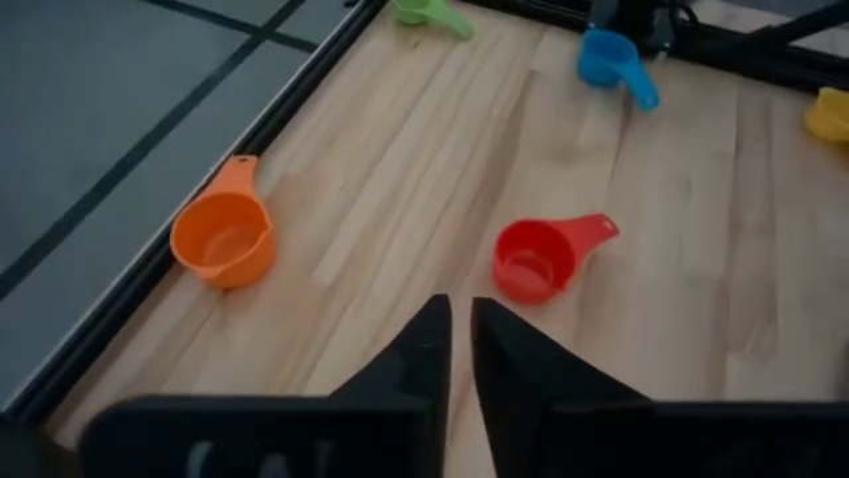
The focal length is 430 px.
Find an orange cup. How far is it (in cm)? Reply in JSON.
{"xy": [222, 231], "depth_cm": 43.2}
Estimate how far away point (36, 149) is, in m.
1.58
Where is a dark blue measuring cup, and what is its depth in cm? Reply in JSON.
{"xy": [608, 59], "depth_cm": 56.6}
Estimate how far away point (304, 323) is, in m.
0.40
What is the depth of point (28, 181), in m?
1.51
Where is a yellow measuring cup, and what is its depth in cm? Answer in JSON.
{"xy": [827, 117], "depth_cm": 53.5}
